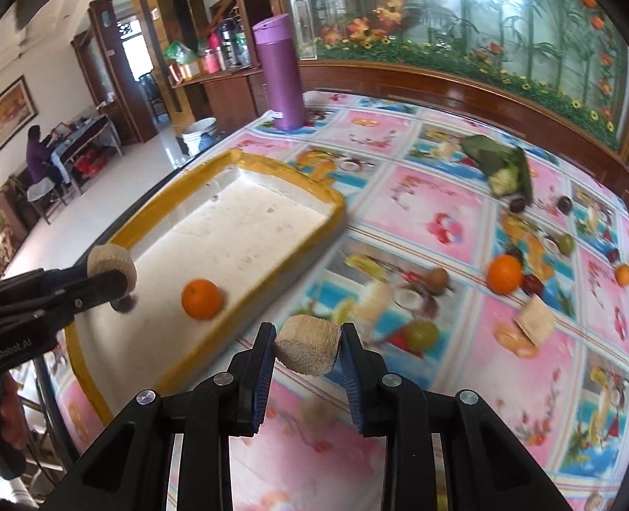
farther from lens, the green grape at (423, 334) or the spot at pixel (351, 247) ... The spot at pixel (351, 247)
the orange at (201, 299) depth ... 8 inches
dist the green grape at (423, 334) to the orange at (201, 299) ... 7 inches
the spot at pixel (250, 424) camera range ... 2 inches
